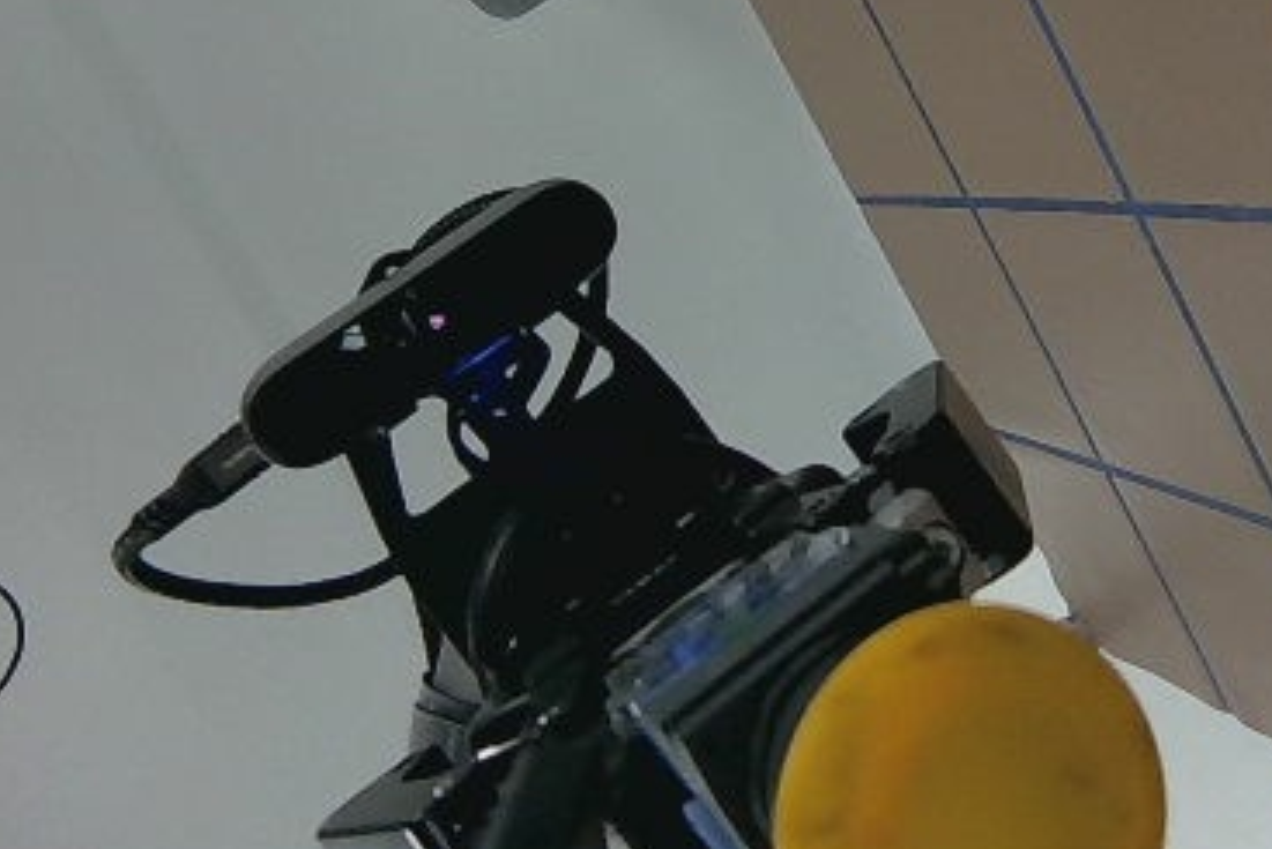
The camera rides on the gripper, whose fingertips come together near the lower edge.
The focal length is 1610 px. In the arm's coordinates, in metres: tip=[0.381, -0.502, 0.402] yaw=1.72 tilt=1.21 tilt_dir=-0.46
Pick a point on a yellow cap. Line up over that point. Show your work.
Yellow cap: pixel (972, 809)
Going straight down, the gripper lands at: (947, 816)
Error right in the image ≈ 0.001 m
Error up in the image ≈ 0.003 m
Image right, in the arm's axes = (cos(yaw), sin(yaw)) = (cos(1.72), sin(1.72)) = (-0.149, 0.989)
Image up, in the arm's axes = (-sin(yaw), cos(yaw)) = (-0.989, -0.149)
Move = error right × image right + error up × image up = 0.001 × (-0.149, 0.989) + 0.003 × (-0.989, -0.149) = (-0.003, 0.001) m
New position = tip + move = (0.381, -0.502) + (-0.003, 0.001) = (0.378, -0.501) m
Length of the move = √((-0.003)² + 0.001²) = 0.003 m
Already lined up (within 0.02 m)? 0.003 < 0.02, so yes
